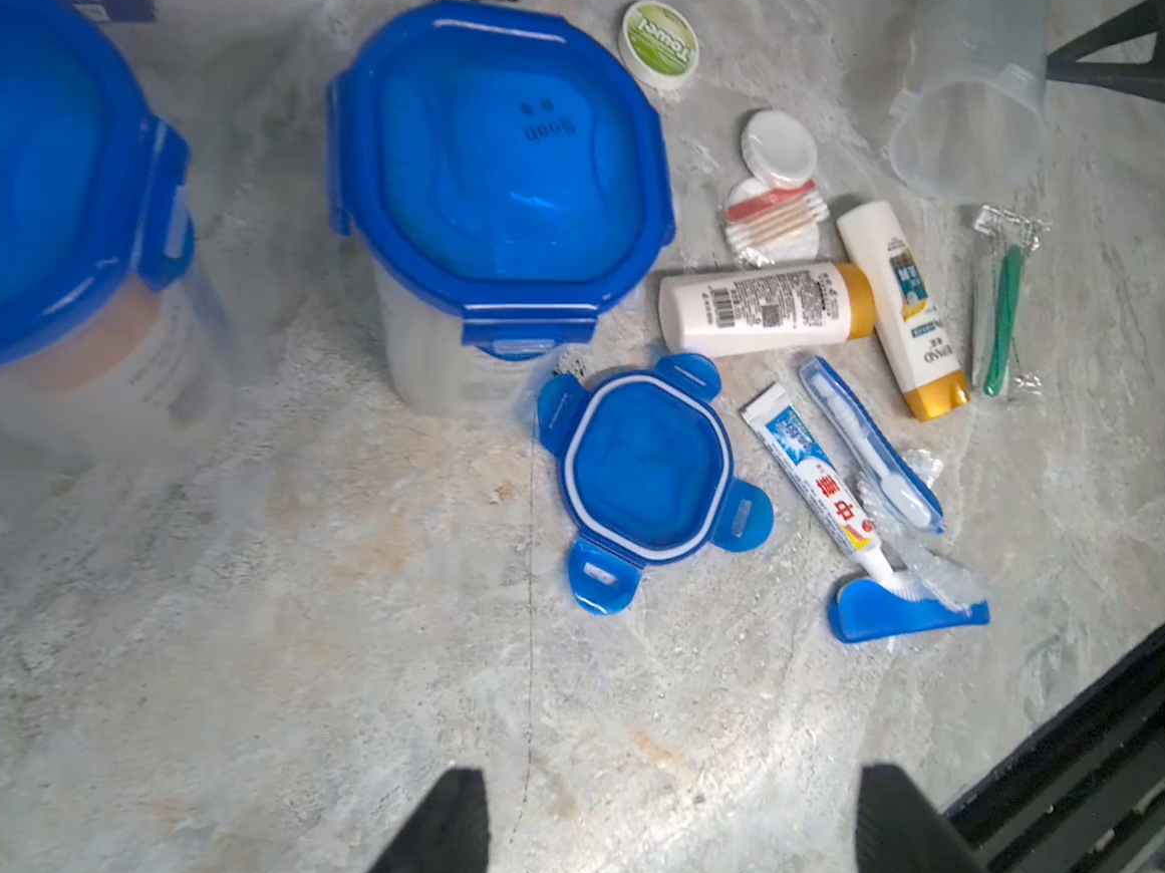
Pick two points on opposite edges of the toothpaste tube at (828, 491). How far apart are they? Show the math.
Physical span: about 11.8 cm
Endpoints: (758, 397), (898, 584)
Apparent span = sqrt((898 - 758)^2 + (584 - 397)^2) = 234 px
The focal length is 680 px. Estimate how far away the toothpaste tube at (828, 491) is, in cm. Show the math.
Distance = focal length * physical span / apparent span = 680 * 11.8 / 234 = 34.3 cm
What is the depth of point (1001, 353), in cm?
41.7
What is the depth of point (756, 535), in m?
0.329
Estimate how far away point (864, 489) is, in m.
0.359
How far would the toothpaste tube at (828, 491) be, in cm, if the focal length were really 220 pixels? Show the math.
Distance = focal length * physical span / apparent span = 220 * 11.8 / 234 = 11.1 cm
